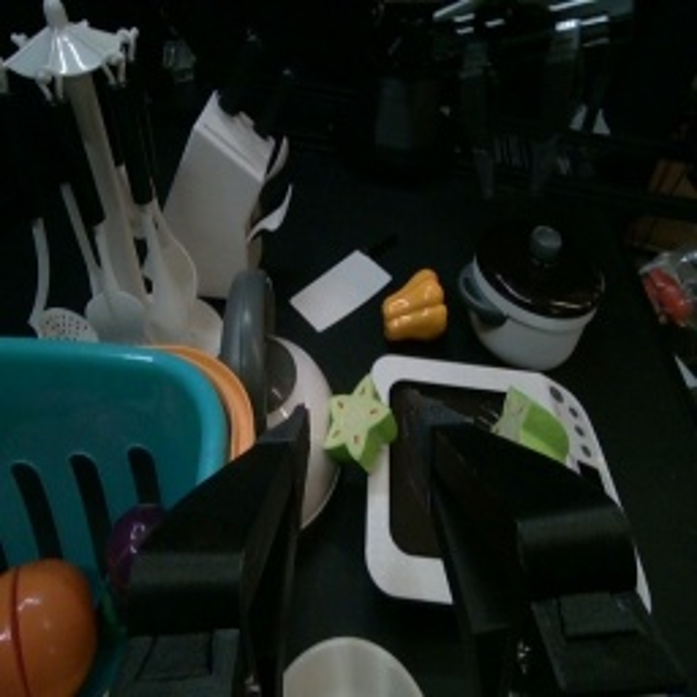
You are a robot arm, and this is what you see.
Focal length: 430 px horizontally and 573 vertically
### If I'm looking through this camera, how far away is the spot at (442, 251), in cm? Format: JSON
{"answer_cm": 60.3}

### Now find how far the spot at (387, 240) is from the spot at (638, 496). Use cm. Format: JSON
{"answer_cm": 37.7}

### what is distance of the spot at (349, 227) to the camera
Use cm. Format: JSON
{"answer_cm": 62.7}

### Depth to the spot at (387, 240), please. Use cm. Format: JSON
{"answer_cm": 61.1}

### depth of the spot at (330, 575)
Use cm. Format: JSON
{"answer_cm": 31.6}

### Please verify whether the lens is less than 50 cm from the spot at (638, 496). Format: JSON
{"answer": true}

